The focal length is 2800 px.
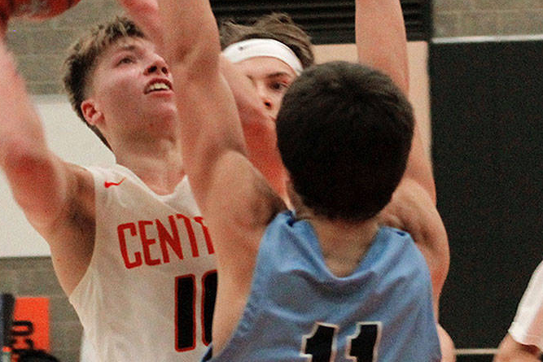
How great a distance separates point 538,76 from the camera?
889 inches

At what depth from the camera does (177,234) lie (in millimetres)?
5635

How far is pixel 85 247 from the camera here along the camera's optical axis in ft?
18.6

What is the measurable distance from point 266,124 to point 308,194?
1.19m

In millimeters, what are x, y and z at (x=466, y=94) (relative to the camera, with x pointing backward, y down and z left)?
(-22903, -706, -1593)

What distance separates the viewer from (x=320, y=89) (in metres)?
4.00

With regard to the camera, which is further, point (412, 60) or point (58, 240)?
point (412, 60)

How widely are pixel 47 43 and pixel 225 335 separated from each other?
22.2 m

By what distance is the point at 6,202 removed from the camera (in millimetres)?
26211

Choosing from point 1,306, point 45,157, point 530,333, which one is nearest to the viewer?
point 45,157

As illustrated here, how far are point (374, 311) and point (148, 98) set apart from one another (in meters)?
1.77

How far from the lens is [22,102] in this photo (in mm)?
4895

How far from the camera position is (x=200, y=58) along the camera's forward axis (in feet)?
14.1

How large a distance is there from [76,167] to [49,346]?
2081 centimetres

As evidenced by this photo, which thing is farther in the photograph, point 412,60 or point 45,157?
point 412,60

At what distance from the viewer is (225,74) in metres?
5.01

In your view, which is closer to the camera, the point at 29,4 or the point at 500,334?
the point at 29,4

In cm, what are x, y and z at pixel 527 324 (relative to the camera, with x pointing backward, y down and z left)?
(-644, 33, -59)

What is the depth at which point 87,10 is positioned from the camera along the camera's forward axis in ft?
86.3

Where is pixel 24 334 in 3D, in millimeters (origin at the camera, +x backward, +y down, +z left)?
(-26169, 1441, 2311)

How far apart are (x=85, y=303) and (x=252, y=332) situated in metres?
1.68

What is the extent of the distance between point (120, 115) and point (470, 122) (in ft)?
55.9

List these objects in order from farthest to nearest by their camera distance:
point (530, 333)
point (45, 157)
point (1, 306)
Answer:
point (1, 306), point (530, 333), point (45, 157)
